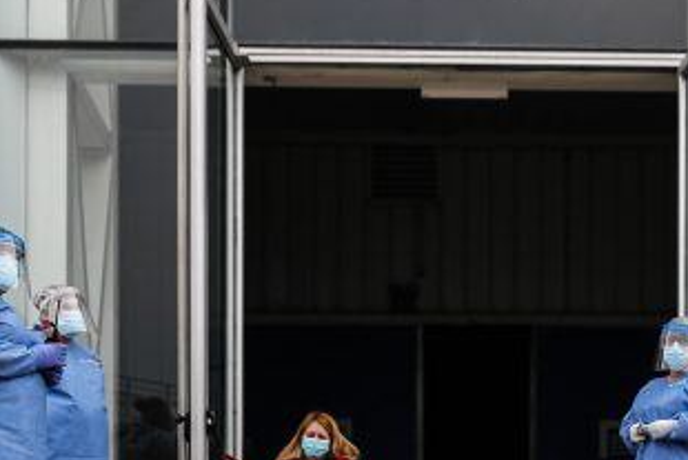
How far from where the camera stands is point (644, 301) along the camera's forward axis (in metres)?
17.3

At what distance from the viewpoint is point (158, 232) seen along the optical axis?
9521 mm

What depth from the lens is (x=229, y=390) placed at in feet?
31.5

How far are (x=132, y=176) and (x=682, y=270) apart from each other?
2383 mm

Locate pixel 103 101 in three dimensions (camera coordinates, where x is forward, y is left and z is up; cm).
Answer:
(966, 98, 53)

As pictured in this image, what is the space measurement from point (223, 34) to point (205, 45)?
0.70 meters

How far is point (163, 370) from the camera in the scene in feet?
31.0

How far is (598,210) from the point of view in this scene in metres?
17.4

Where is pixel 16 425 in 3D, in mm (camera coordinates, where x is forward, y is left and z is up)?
(6871, 946, -564)

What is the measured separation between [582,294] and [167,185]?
8158 mm

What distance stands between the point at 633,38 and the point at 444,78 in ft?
2.85

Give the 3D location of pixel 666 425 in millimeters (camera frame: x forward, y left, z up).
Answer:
(8804, -1214, -735)

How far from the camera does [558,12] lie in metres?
9.75

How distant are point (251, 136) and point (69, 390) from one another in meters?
9.07

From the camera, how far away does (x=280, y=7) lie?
31.9ft

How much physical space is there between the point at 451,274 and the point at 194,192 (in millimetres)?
9133

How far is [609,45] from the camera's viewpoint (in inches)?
382

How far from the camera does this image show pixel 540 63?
9.74 metres
